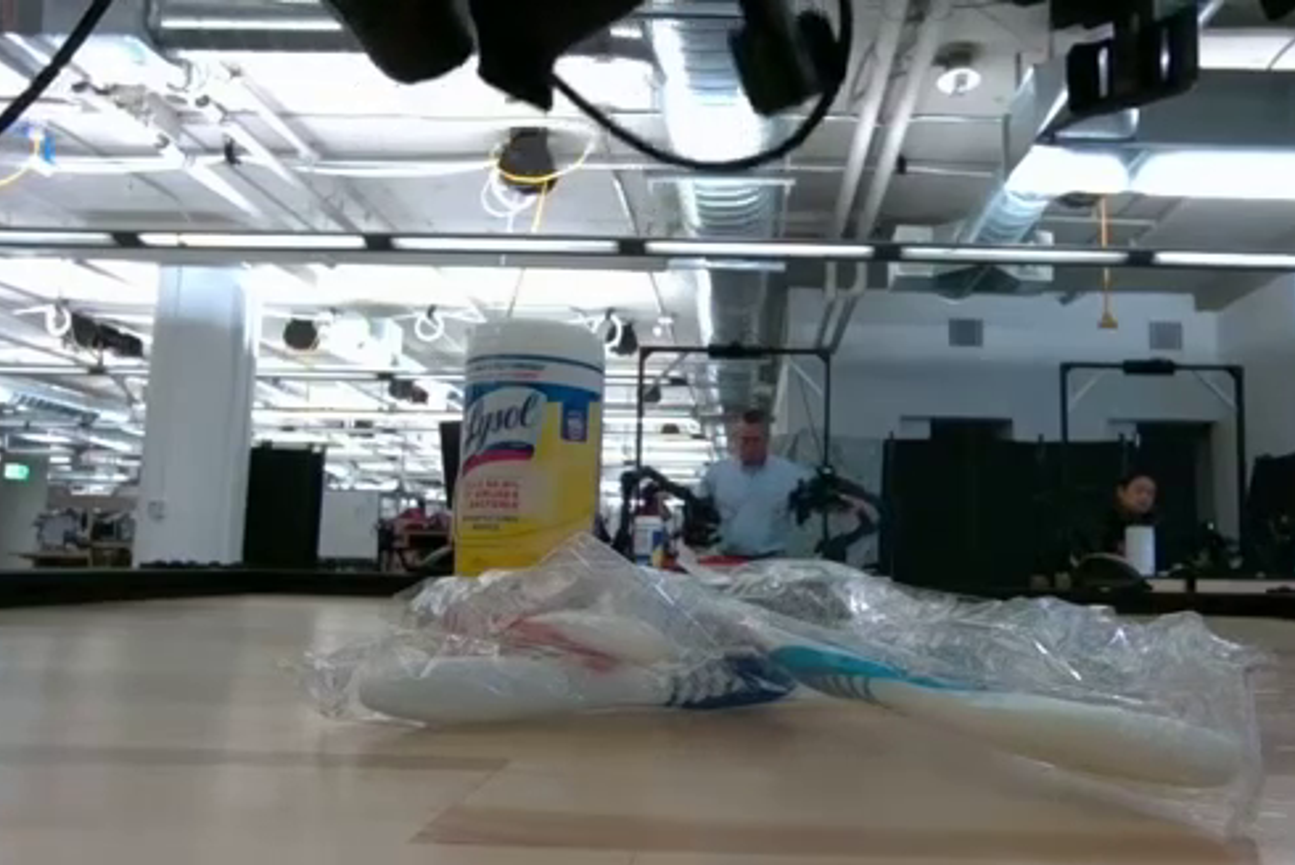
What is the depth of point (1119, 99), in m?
0.379
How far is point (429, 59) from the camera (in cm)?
39.4
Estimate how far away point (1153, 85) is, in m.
0.365
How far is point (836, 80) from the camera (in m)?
0.342
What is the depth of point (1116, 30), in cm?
37.9
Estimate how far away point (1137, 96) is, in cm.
37.2
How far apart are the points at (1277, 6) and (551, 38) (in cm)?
36.0
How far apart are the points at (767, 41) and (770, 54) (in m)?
0.004
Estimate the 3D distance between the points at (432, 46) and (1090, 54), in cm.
30.2
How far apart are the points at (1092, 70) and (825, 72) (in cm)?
15.1
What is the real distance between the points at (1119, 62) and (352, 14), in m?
0.330
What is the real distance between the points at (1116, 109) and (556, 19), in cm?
25.0
